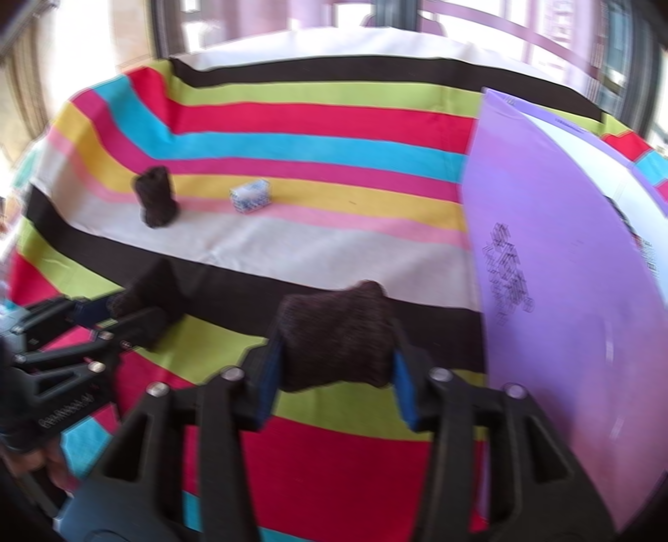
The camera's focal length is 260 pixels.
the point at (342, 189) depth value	229 mm
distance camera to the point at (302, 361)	100 mm
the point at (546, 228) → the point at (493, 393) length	77 mm
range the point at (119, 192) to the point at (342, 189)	304 mm
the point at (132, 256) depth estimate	183 mm
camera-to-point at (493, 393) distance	66 mm
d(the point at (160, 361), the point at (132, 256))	111 mm
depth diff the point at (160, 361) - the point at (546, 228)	46 mm
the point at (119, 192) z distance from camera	253 mm
